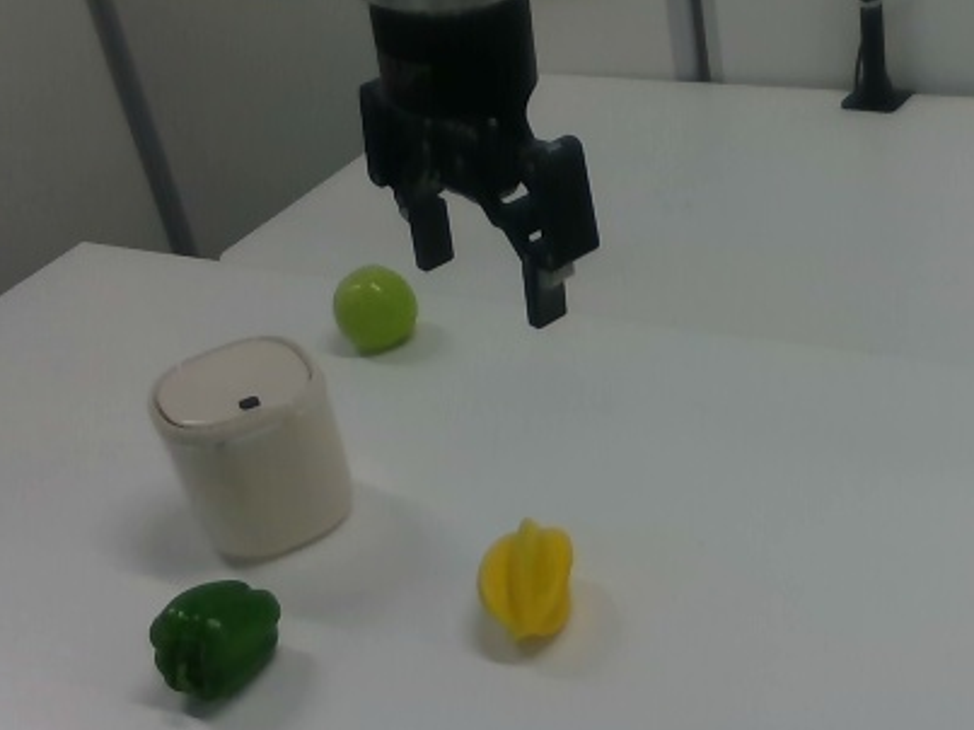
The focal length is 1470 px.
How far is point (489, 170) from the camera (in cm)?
71.1
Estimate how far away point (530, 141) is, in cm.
69.8
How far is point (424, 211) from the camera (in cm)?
78.5
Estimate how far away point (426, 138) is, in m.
0.725
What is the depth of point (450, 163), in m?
0.716
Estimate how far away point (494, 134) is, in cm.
69.6
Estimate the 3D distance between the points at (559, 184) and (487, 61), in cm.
6.5
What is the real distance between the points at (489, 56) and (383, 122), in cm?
10.6
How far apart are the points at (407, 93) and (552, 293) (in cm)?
12.1
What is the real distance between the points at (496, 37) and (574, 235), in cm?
10.1
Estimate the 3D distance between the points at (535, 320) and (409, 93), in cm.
13.0
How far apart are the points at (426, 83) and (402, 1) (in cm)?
4.2
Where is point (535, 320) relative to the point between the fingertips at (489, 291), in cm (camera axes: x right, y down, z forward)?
2.8, 1.8, -3.8
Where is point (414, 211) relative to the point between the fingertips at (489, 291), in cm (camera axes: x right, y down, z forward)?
-4.0, -4.3, 0.2
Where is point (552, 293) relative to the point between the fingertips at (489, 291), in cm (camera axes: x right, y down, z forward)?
3.7, 0.5, -4.8
